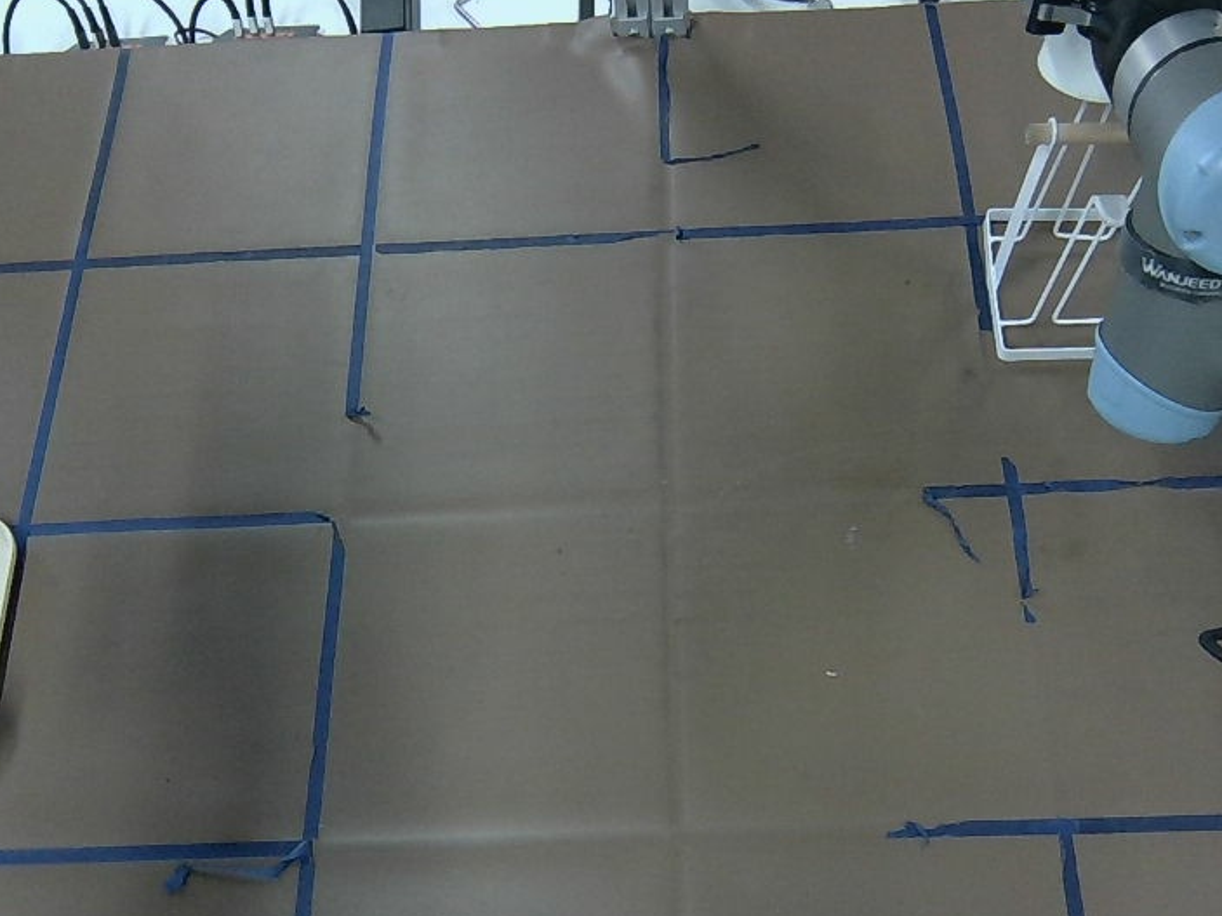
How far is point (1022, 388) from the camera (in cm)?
90.9
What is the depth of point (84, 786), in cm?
82.4
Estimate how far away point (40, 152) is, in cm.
105.3
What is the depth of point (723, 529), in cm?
87.3
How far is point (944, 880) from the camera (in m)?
0.767
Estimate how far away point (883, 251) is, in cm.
96.3
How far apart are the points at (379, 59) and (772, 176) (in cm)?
37.4
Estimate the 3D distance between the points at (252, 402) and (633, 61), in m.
0.438
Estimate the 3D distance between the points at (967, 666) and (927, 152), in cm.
44.0
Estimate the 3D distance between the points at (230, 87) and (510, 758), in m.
0.673
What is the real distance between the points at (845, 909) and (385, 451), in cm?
46.4
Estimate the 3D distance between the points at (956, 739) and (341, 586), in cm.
44.0
